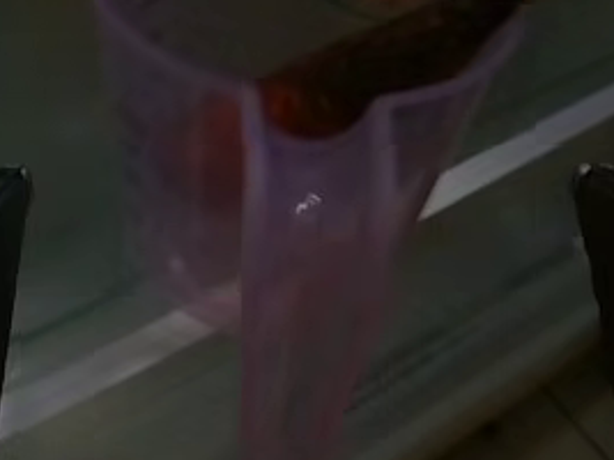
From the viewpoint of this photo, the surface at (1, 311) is 97 mm away.
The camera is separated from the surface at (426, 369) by 559 mm.
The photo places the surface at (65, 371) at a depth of 271 mm.
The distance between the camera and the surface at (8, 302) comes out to 99 mm.
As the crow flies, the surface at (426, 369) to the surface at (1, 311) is 478 mm.
